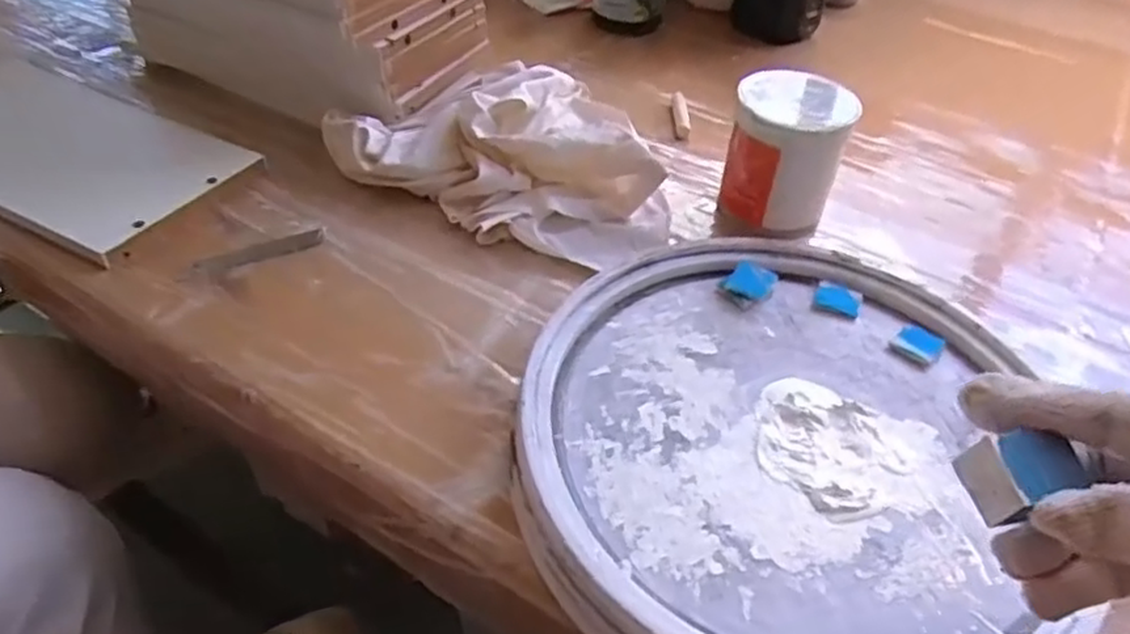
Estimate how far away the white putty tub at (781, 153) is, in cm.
56.1
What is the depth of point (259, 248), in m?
0.52
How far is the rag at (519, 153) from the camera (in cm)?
59.7
